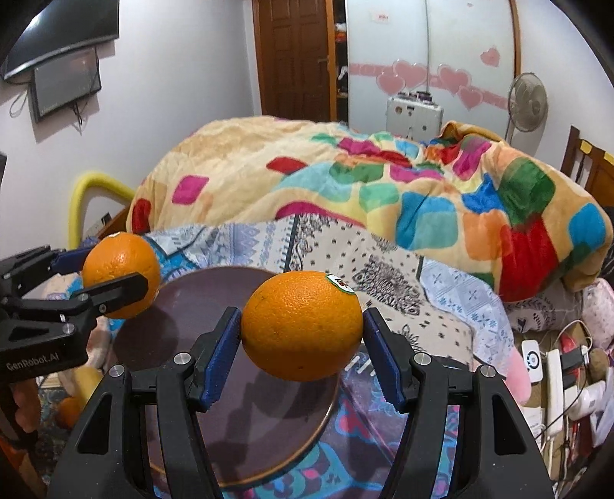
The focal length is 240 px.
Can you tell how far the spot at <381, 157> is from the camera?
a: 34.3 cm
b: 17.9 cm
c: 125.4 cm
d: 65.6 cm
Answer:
d
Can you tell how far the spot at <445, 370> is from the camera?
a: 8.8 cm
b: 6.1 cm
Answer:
b
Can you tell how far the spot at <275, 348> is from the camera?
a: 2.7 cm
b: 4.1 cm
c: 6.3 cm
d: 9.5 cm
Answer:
d
